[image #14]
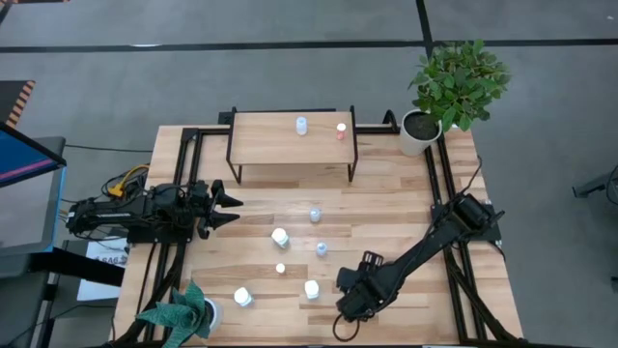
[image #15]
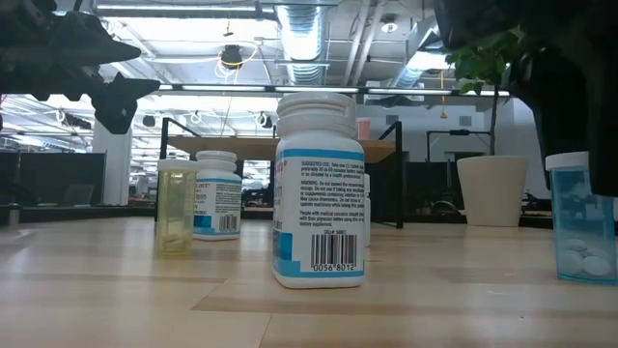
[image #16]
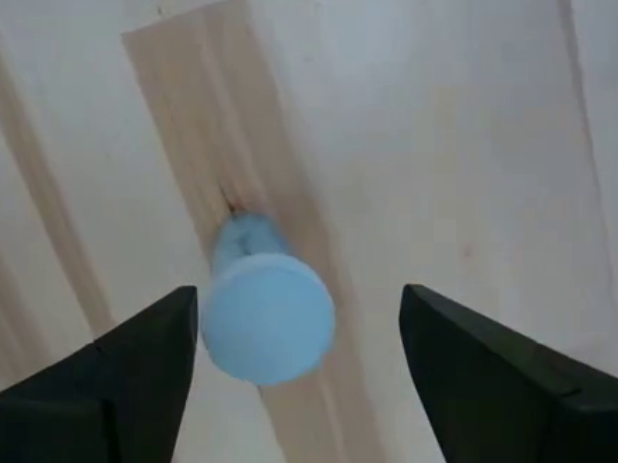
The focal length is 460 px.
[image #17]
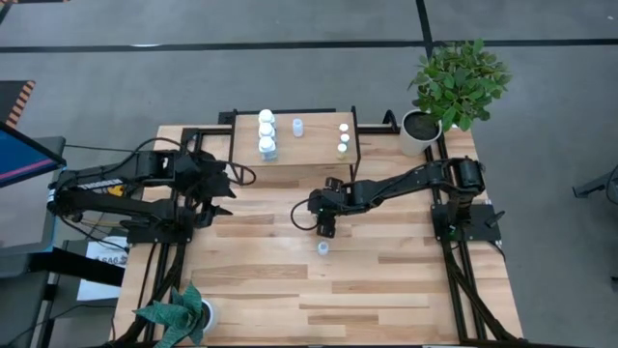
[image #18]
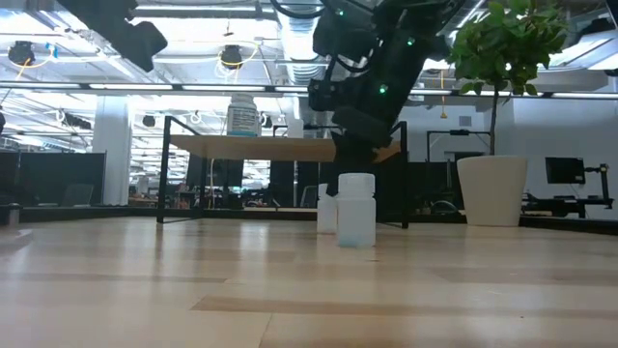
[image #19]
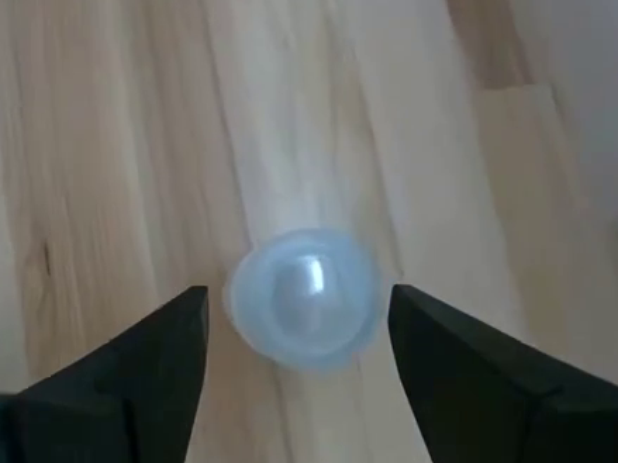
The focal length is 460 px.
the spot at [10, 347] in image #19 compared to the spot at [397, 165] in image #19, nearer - The spot at [10, 347] in image #19
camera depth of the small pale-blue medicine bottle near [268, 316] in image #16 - 9.0cm
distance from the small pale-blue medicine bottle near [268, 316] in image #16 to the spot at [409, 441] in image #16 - 11.9cm
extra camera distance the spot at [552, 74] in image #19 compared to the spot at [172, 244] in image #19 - 4.9cm
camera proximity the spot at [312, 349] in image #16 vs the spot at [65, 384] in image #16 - The spot at [65, 384] in image #16
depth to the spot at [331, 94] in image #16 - 14.3cm
